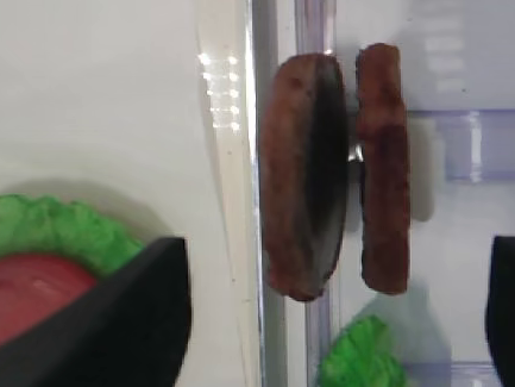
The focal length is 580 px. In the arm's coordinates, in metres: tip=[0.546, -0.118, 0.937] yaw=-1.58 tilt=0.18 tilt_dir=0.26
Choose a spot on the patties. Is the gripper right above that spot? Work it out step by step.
Patties: at (312, 175)
Going straight down, the gripper lands at: (350, 156)
Error right in the picture ~ -0.012 m
Error up in the picture ~ 0.003 m
Picture right, in the arm's axes = (cos(yaw), sin(yaw)) = (cos(-1.58), sin(-1.58)) = (-0.009, -1.000)
Picture up, in the arm's axes = (-sin(yaw), cos(yaw)) = (1.000, -0.009)
Move = error right * picture right + error up * picture up = -0.012 * (-0.009, -1.000) + 0.003 * (1.000, -0.009) = (0.003, 0.012) m
Target = tip + move = (0.546, -0.118) + (0.003, 0.012) = (0.549, -0.106) m
Distance to move = sqrt(0.003**2 + 0.012**2) = 0.012 m
Lined up (within 0.02 m)? 0.012 < 0.02, so yes
